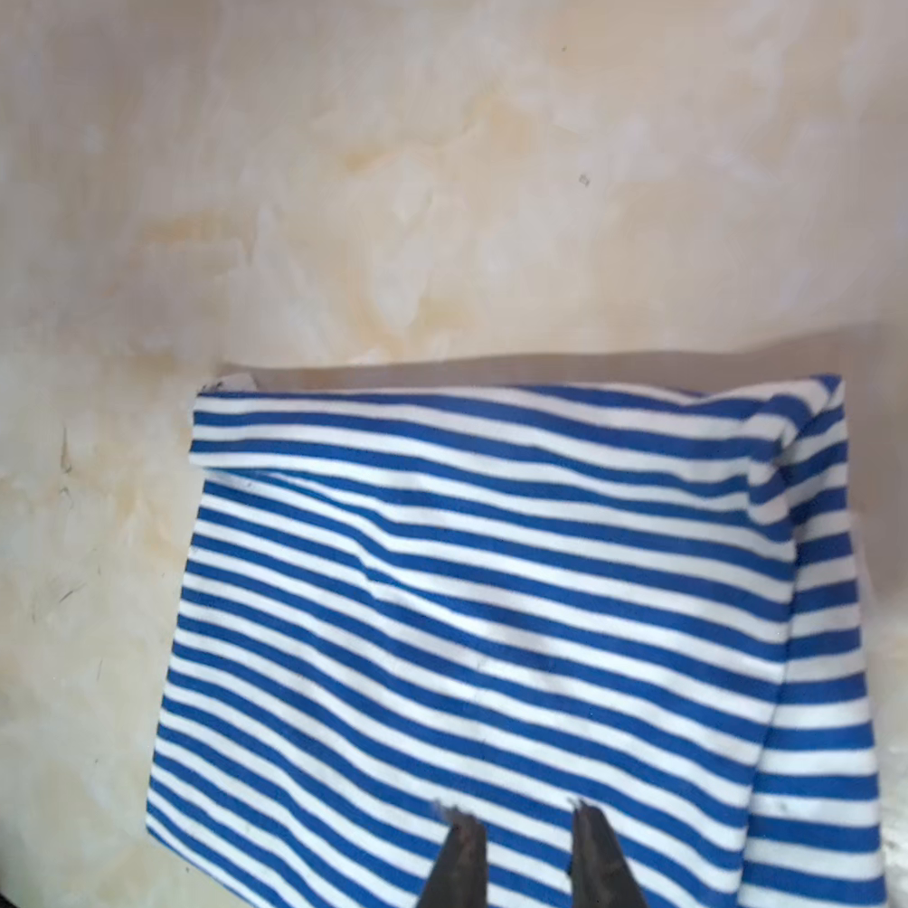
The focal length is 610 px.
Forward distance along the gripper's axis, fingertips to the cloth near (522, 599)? 87 millimeters
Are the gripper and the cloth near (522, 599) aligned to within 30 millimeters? Yes
